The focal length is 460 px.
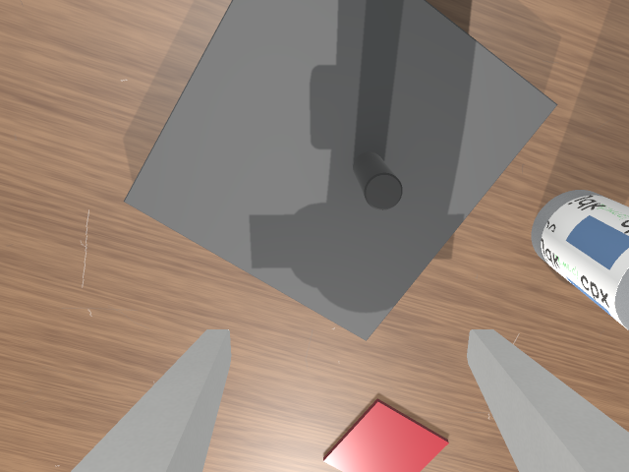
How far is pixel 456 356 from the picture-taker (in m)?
0.364

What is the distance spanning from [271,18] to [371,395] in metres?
0.289

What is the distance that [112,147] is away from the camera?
0.303 m

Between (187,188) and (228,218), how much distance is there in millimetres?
32

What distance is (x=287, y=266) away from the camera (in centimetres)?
31.1

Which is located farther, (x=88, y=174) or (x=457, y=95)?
(x=88, y=174)

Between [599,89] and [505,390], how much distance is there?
26.8 centimetres

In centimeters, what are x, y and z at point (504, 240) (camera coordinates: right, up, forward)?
(13.7, -0.3, 33.0)

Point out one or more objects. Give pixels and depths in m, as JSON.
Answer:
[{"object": "box", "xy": [307, 131], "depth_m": 0.280}, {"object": "tile", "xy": [385, 442], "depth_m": 0.389}, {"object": "cylinder", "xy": [376, 181], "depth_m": 0.229}]

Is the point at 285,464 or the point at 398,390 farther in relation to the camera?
the point at 285,464

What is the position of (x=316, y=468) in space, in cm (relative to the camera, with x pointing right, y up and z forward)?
(0.2, -20.4, 40.3)

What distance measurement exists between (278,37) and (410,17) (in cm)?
7.5

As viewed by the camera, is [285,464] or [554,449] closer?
[554,449]

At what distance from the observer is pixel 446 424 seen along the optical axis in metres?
0.388

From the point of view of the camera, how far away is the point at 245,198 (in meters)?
0.294

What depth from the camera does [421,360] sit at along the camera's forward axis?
36.5 cm

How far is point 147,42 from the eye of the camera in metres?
0.281

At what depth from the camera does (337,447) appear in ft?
1.279
